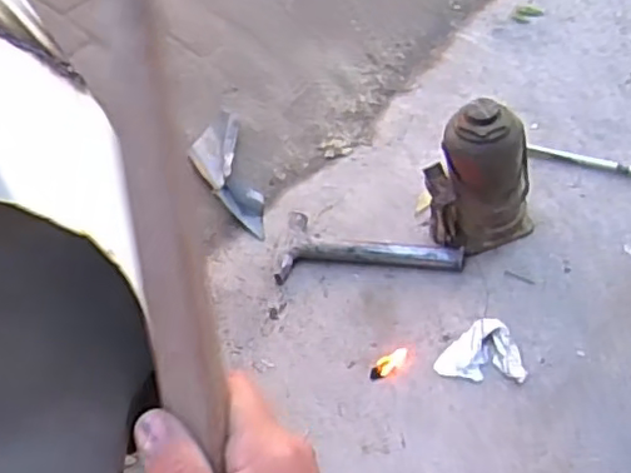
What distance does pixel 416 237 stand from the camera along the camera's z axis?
44.74 inches

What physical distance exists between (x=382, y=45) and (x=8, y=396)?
37.84 inches

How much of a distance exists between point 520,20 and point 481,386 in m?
0.795

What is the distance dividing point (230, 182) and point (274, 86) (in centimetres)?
24.1

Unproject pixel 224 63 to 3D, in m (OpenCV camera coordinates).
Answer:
(-0.171, -0.330, 1.378)

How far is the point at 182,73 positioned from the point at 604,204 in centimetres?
77.9

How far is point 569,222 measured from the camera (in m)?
1.075

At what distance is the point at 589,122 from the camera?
3.913 feet

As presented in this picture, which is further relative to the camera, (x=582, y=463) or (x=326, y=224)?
(x=326, y=224)

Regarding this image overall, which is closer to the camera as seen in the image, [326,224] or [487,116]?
[487,116]

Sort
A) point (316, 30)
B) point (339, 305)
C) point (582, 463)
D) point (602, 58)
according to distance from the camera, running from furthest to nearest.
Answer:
point (316, 30), point (602, 58), point (339, 305), point (582, 463)

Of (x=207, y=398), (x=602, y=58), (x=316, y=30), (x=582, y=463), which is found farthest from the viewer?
(x=316, y=30)

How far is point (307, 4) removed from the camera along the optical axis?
1462 millimetres

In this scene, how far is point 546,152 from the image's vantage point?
45.36 inches

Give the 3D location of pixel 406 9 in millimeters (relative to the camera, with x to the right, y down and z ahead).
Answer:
(186, -465, 1447)

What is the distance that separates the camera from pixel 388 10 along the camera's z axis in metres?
1.445

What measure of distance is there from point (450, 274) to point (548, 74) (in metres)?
0.475

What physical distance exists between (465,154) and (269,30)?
24.61 inches

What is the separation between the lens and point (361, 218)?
3.869 ft

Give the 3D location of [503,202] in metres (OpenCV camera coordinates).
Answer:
(0.270, -0.049, 1.011)

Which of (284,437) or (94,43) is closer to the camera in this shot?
(284,437)

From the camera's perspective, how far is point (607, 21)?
133.9 cm

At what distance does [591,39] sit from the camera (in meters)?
1.316
